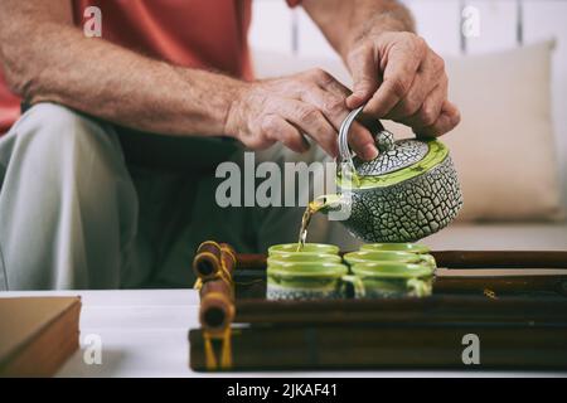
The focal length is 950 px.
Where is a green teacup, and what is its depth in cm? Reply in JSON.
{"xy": [391, 280], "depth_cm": 88.8}
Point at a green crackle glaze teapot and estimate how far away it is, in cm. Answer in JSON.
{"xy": [393, 189], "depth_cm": 102.7}
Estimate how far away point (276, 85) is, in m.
1.240
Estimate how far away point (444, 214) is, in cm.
105.2
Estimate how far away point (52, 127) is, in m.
1.257
